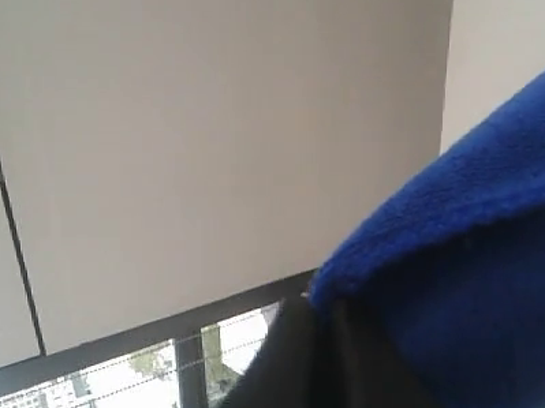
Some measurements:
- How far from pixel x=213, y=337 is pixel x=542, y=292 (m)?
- Around 1.052 m, point to point.
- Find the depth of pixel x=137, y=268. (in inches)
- I'd say 38.6 in.
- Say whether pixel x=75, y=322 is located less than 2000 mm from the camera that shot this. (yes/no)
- Yes.
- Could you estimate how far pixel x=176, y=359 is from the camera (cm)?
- 113.9 cm or so.
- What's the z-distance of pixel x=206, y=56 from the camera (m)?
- Roughly 0.873 m from the viewpoint.
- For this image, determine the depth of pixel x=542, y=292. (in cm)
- I'd say 12.8 cm.
